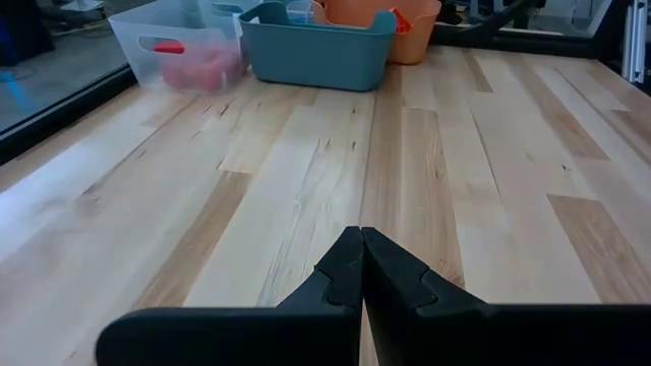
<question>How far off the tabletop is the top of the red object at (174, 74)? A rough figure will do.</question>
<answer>0.02 metres</answer>
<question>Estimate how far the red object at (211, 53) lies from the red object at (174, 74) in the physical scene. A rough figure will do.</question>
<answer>0.05 metres</answer>
